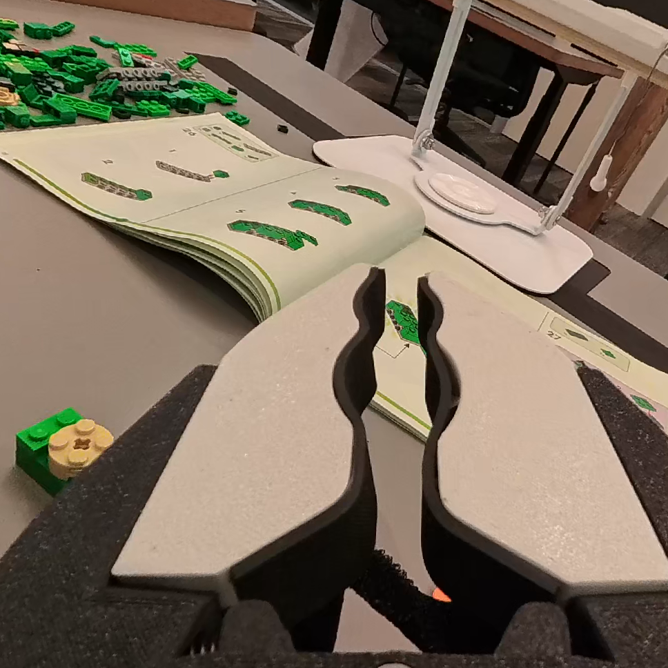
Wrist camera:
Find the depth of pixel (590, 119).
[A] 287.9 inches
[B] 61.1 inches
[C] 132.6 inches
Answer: [C] 132.6 inches
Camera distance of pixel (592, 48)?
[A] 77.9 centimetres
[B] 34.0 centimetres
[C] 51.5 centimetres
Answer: [B] 34.0 centimetres
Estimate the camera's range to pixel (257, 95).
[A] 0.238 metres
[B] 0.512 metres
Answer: [B] 0.512 metres
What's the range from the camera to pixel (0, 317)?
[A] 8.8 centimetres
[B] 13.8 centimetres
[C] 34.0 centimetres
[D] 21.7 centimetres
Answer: [D] 21.7 centimetres
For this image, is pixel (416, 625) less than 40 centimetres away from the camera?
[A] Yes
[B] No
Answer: [A] Yes
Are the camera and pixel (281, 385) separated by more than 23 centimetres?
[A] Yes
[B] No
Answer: [B] No
